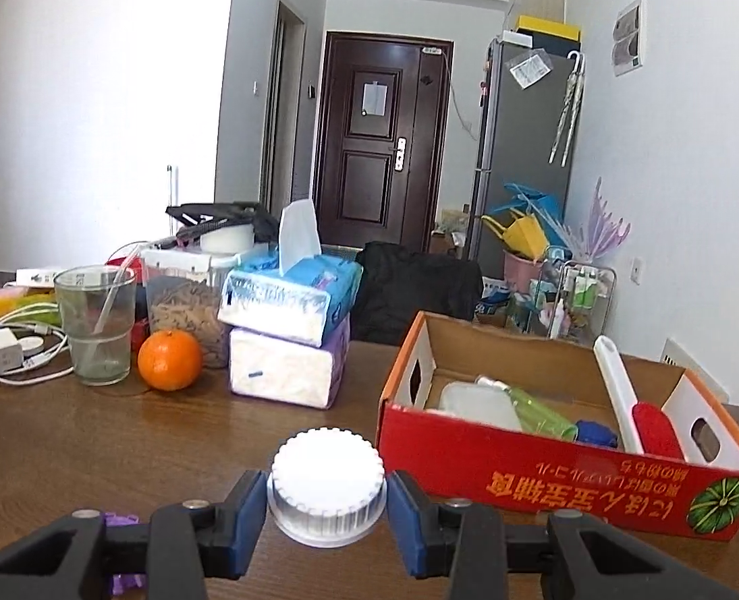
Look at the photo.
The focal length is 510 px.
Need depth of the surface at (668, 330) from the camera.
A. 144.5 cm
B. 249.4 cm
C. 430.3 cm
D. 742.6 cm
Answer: A. 144.5 cm
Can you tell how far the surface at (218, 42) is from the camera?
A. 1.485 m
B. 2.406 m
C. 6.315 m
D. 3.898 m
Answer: B. 2.406 m
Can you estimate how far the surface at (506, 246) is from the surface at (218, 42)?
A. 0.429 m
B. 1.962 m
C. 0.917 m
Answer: B. 1.962 m
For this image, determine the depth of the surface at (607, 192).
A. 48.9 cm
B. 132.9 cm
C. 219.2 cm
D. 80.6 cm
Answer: C. 219.2 cm
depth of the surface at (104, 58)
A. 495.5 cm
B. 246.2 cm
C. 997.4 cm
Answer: B. 246.2 cm
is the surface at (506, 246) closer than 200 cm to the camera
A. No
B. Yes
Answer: A. No
